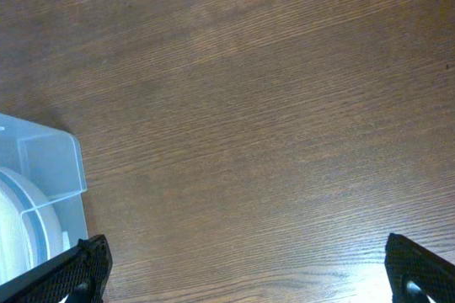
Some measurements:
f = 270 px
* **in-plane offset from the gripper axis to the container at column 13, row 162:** left by 11 inches and down by 3 inches
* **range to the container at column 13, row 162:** 13 inches
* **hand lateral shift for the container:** left by 11 inches
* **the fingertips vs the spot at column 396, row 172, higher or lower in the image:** lower
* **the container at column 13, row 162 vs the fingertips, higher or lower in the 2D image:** higher
